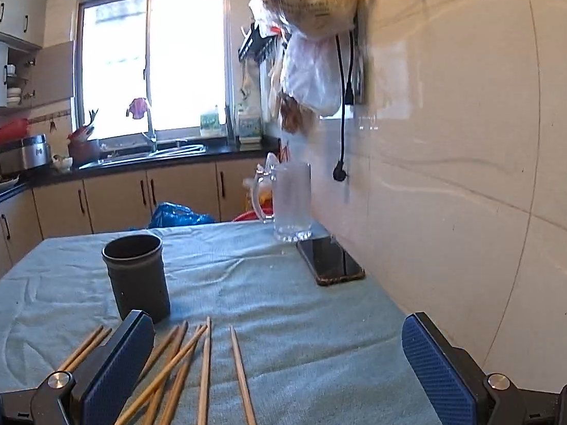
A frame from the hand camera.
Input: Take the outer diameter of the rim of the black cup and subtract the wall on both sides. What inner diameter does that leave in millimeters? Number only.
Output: 72
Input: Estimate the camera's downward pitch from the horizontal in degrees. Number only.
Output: 17
